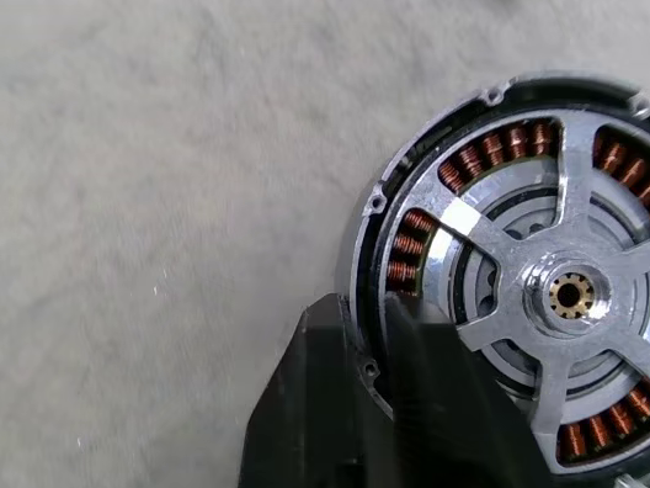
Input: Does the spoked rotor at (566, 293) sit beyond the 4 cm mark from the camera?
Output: yes
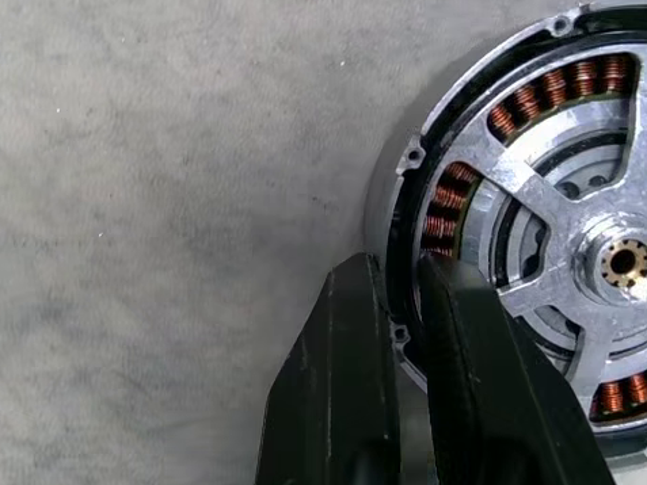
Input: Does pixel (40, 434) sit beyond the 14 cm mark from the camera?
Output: no
